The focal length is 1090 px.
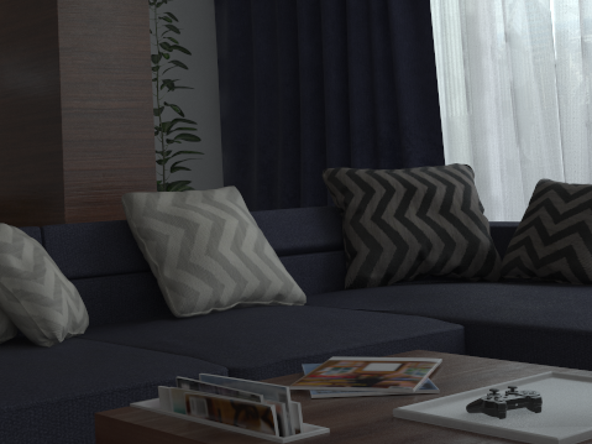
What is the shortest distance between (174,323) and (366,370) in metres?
1.17

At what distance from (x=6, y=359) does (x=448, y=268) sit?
1.83 m

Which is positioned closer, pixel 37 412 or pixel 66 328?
pixel 37 412

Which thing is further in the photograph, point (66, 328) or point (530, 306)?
point (530, 306)

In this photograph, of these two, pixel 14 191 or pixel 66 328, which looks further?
pixel 14 191

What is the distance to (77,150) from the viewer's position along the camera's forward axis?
14.5ft

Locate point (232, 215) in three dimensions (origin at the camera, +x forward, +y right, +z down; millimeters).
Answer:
(3486, -200, -20)

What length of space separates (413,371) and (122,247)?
156 cm

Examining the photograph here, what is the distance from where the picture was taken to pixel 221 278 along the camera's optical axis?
3318mm

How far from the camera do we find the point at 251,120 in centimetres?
606

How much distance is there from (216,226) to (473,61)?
1.97 m

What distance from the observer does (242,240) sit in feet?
11.3

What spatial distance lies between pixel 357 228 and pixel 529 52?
4.38ft

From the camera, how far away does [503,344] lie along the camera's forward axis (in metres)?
3.06

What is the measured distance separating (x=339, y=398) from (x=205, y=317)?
4.48ft

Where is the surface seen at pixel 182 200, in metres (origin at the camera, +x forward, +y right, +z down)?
(3.46, -0.36, -0.07)

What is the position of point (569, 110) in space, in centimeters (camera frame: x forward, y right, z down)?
(460, 113, -46)

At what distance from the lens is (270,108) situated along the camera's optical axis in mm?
5897

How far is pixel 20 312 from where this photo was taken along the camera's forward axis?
9.17ft

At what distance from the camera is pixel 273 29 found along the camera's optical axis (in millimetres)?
5852

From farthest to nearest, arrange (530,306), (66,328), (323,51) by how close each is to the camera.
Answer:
(323,51)
(530,306)
(66,328)

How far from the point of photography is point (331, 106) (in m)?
5.47

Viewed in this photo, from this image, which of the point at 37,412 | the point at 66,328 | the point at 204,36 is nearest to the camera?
the point at 37,412
